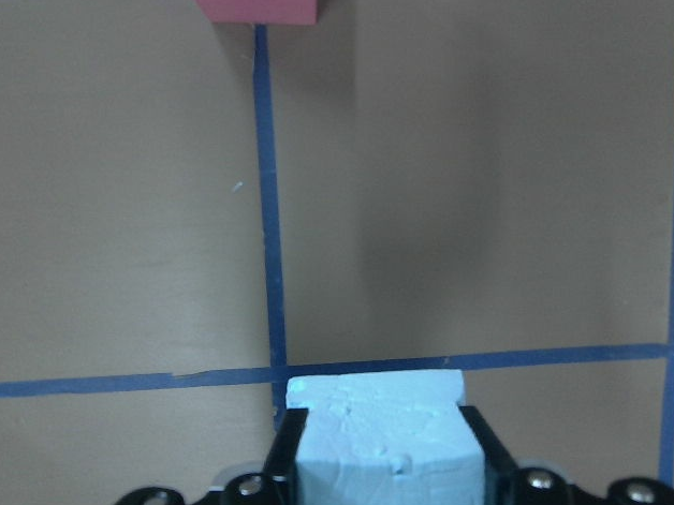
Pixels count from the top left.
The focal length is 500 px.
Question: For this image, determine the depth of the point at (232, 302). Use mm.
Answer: roughly 295 millimeters

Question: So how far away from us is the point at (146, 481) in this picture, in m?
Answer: roughly 0.307 meters

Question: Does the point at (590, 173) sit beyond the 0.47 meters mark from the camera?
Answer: no

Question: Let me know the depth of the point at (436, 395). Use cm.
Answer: roughly 15.1 centimeters

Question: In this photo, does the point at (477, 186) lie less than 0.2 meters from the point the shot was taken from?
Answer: no

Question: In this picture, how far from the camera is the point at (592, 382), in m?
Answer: roughly 0.302 meters

